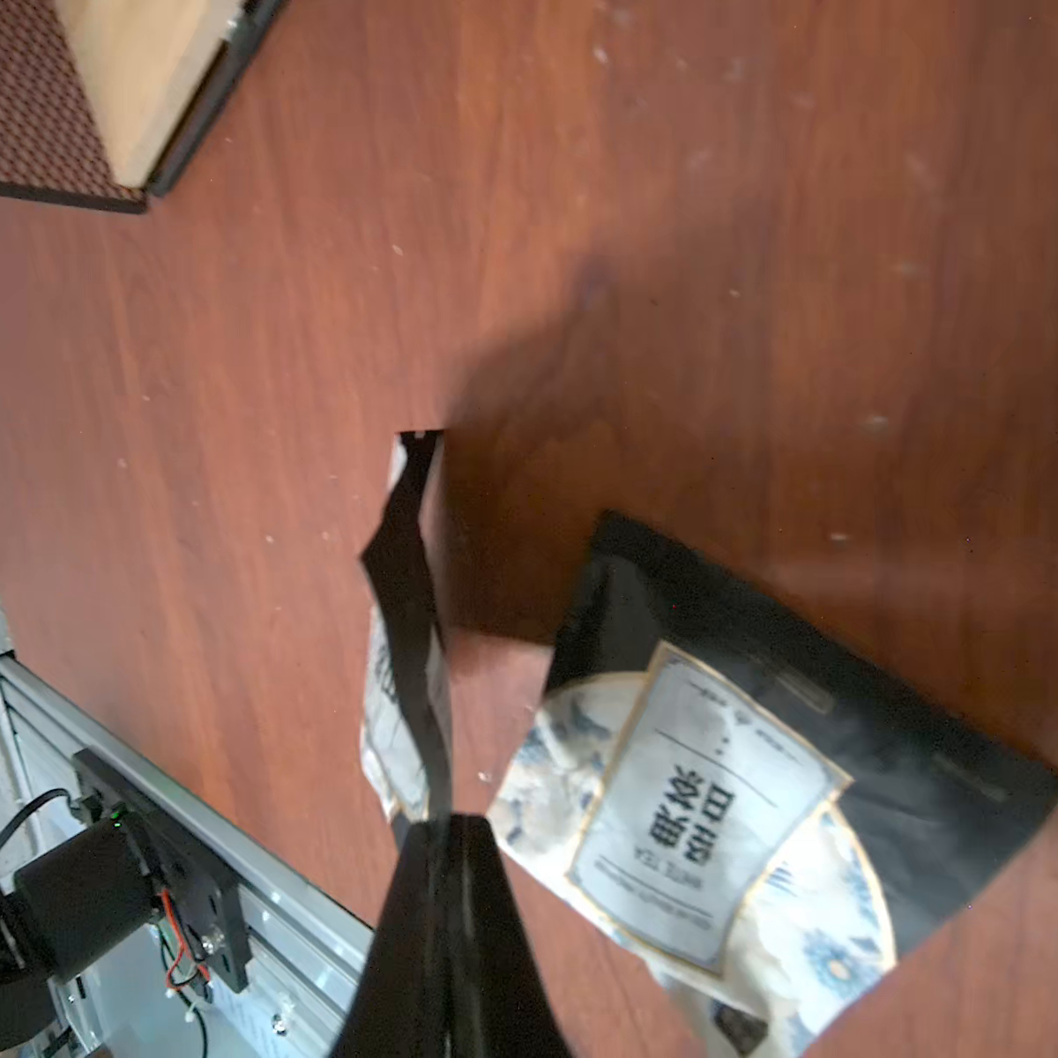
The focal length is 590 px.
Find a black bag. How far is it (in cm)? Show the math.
Position in the image: (733, 788)
Edges: (647, 960), (838, 646)
Size in the image = sqrt((838 - 647)**2 + (960 - 646)**2) = 368 px
Real size ~ 6.5 cm
Distance from the camera = focal length * real size / size in the image = 590 * 6.5 / 368 = 10.4 cm
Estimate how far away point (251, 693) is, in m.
0.243
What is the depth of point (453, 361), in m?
0.139
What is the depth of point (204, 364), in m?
0.208
